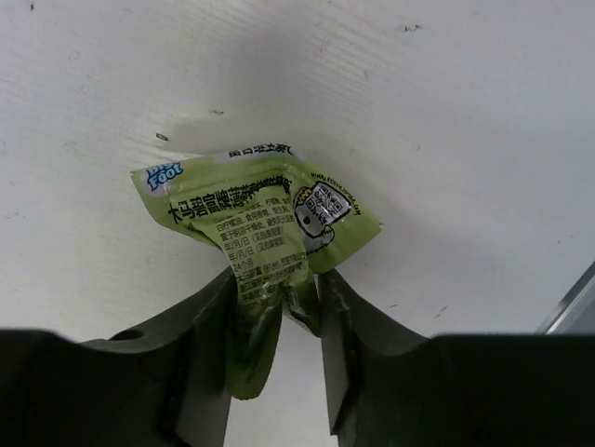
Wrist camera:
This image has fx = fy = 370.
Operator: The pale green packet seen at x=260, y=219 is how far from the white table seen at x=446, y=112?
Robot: 7.9 centimeters.
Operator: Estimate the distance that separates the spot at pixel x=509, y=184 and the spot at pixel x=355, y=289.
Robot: 7.6 centimeters.
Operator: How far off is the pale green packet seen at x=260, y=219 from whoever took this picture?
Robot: 11.2 centimeters.
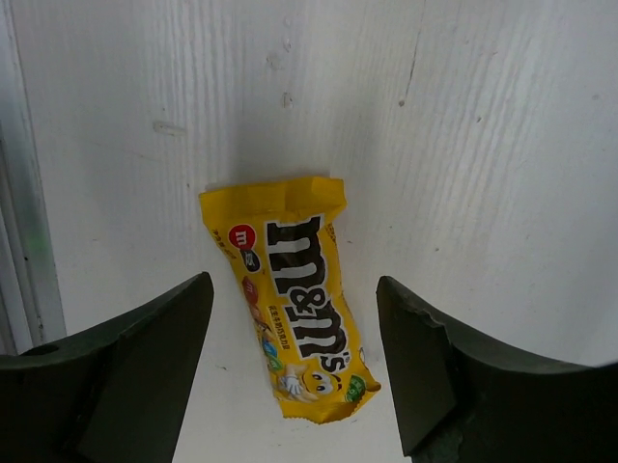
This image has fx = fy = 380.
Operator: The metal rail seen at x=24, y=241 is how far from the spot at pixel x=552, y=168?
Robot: 25.0 centimeters.
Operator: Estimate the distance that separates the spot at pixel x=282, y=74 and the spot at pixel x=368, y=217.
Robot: 7.3 centimeters.
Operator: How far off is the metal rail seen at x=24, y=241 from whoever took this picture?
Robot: 17.9 centimeters.
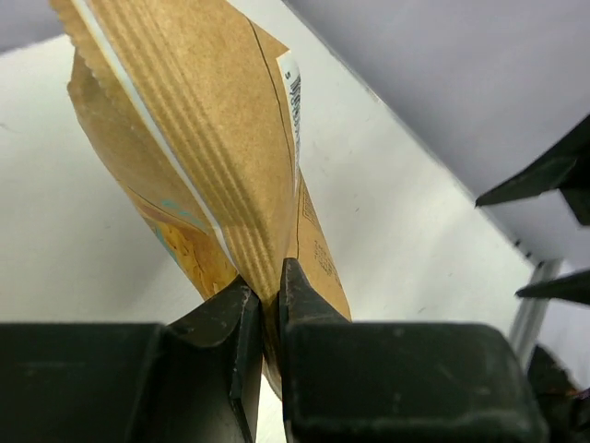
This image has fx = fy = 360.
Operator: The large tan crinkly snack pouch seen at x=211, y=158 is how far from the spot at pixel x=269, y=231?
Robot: 3.1 centimeters.
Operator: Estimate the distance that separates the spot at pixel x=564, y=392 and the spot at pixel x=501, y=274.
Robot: 18.7 centimeters.
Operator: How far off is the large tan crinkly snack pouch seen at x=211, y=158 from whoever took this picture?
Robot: 8.8 centimeters.
